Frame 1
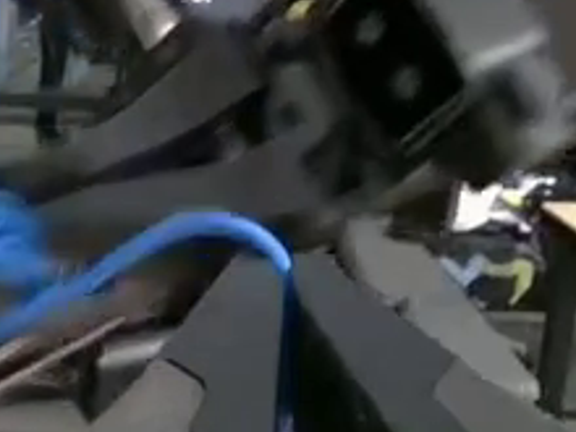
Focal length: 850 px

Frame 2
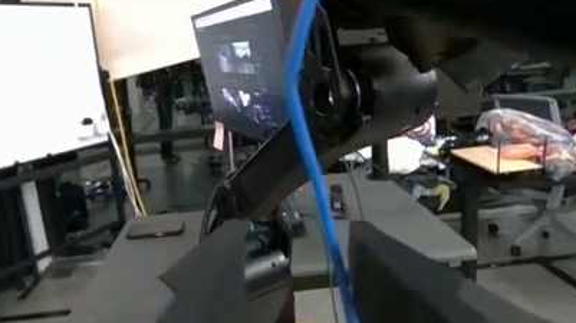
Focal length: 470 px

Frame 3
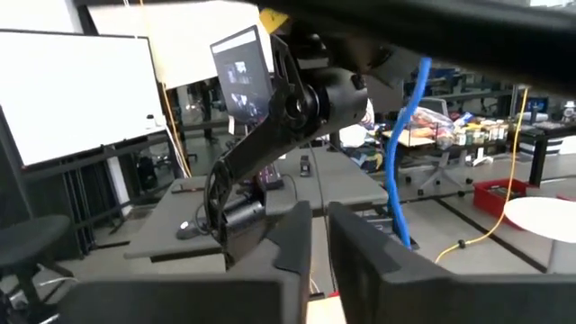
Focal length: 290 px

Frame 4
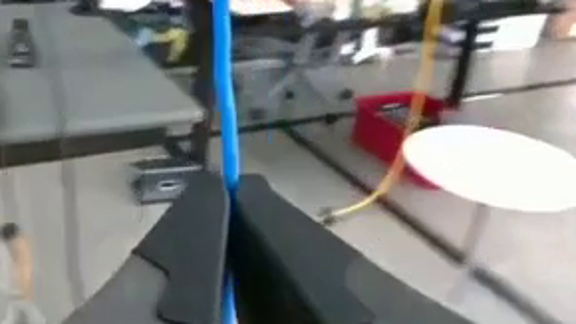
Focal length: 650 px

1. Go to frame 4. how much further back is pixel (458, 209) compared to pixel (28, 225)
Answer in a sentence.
Pixel (458, 209) is 21.9 inches farther back.
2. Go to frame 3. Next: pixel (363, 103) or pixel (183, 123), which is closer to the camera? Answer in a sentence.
It's pixel (363, 103).
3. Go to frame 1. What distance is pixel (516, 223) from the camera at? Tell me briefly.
Close to 117.4 inches.
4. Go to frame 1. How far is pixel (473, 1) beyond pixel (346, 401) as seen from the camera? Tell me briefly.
6.1 inches farther.
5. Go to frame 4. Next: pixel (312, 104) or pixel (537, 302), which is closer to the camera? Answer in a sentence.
Pixel (537, 302) is closer.
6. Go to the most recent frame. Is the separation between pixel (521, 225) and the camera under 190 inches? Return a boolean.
True
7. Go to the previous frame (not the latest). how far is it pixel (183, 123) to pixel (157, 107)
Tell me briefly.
Close to 16.7 inches.
